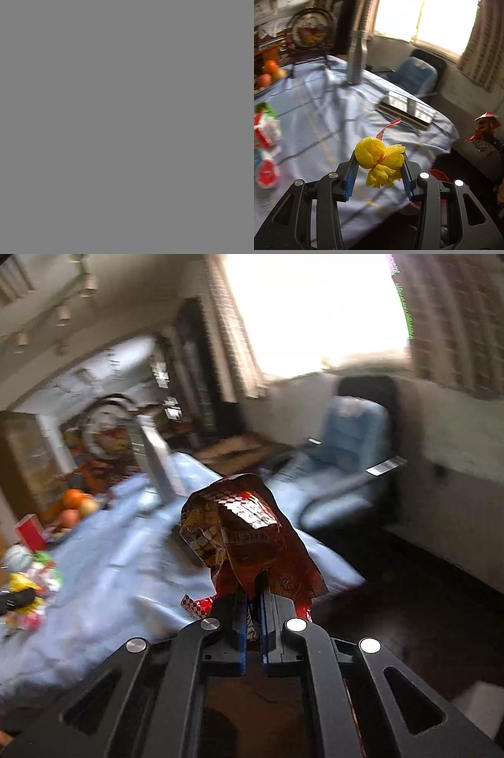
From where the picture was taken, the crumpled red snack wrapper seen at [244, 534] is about 0.10 metres away.
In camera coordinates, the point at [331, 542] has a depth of 0.78 metres.
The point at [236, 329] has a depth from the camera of 1.22 metres.
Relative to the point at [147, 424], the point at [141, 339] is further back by 2.33 metres.
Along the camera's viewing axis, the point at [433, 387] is 0.56 metres out.
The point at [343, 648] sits 0.07 metres from the camera.
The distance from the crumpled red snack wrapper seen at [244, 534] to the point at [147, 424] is 0.48 metres.
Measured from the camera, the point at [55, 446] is 3.51 metres away.
